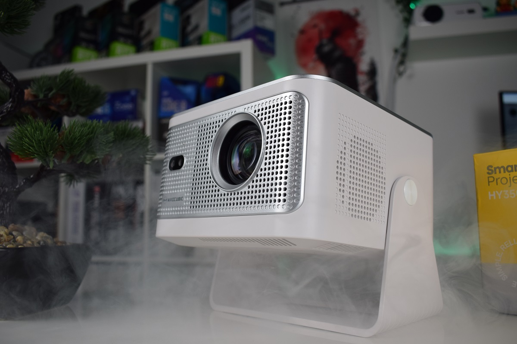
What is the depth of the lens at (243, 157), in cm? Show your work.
Opposite edges: (251, 122), (228, 183)
Physical size ≈ 6.5 cm
Size in pixels = sqrt((251 - 228)^2 + (183 - 122)^2) = 65 px
Focal length ≈ 440 px
Depth = focal length * physical size / size in pixels = 440 * 6.5 / 65 = 44.0 cm
